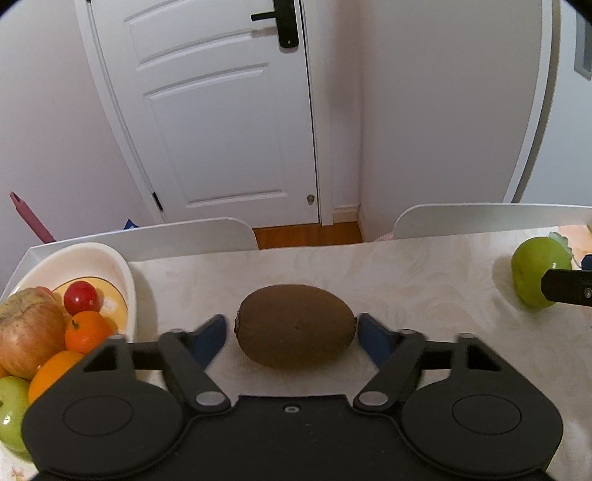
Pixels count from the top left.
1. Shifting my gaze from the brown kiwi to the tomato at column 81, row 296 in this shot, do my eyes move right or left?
Left
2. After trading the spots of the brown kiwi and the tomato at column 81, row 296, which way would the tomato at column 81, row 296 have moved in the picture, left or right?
Right
